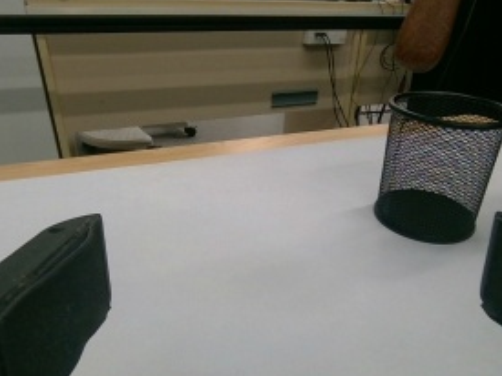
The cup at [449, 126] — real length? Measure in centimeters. 12.5
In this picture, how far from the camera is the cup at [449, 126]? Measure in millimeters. 265
